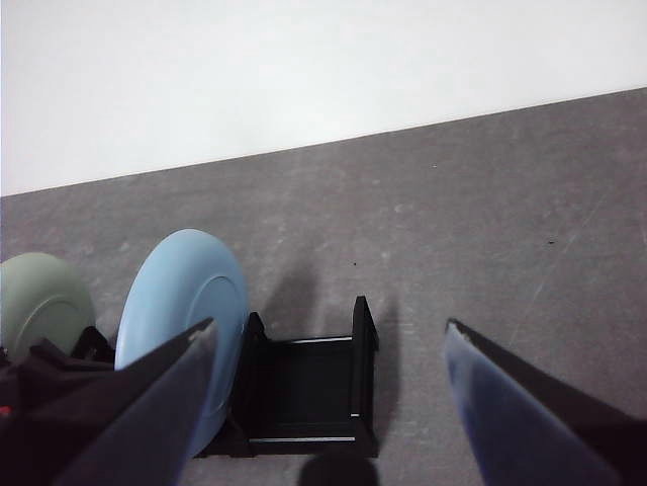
whats the distance to the blue plate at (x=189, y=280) from the gripper fingers
I need it in inches. Number only.
=> 8.4
